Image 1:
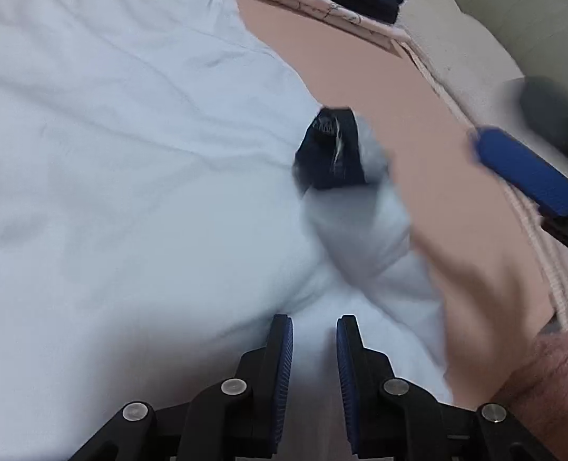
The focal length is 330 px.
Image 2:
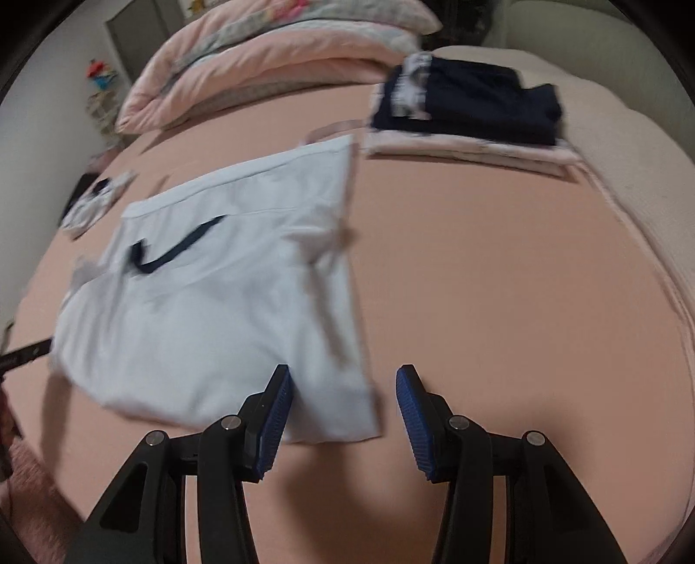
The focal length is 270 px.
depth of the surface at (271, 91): 0.51 meters.
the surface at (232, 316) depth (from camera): 0.16 meters.
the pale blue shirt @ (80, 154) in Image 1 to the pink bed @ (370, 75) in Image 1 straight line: 0.27 meters.
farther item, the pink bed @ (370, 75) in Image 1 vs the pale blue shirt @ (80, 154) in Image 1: The pink bed.
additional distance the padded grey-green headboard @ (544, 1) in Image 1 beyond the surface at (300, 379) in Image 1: 0.31 meters.
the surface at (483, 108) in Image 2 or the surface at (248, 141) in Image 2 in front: The surface at (483, 108) in Image 2.
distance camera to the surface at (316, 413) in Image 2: 0.12 meters.
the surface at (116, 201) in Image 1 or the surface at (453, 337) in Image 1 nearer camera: The surface at (116, 201) in Image 1.
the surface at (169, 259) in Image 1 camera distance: 0.12 meters.
